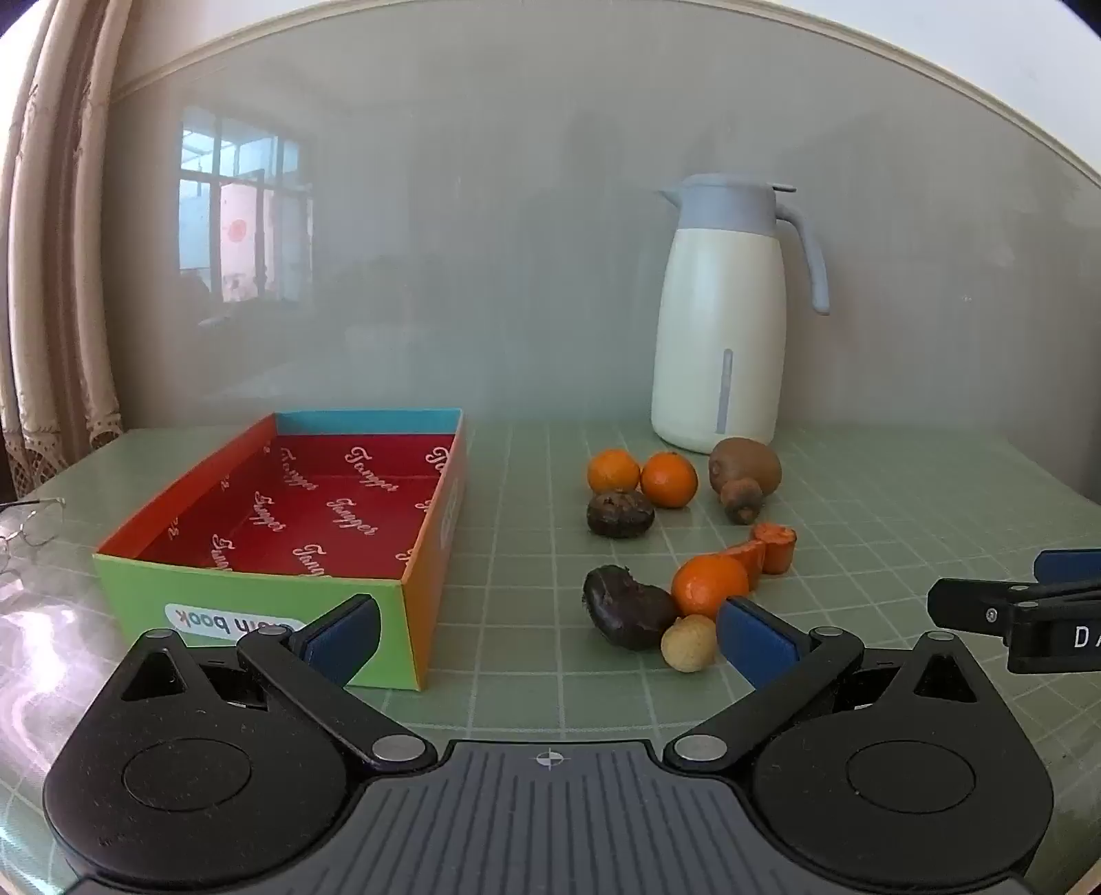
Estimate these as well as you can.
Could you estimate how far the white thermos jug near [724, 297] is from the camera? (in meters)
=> Approximately 0.421 m.
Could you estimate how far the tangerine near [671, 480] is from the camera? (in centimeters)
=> Approximately 36.0 cm.
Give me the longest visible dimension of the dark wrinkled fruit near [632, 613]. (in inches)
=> Approximately 1.7 in.
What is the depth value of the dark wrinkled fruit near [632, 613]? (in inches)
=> Approximately 8.7 in.
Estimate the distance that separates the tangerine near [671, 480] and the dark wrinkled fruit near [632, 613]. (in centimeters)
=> Approximately 15.9 cm.
